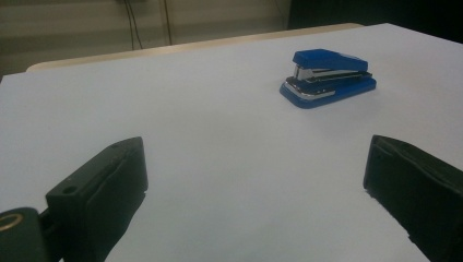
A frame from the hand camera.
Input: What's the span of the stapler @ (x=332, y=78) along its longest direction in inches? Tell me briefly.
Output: 4.6 inches end to end.
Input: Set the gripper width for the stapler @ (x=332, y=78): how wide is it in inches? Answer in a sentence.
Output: My estimate is 2.6 inches.
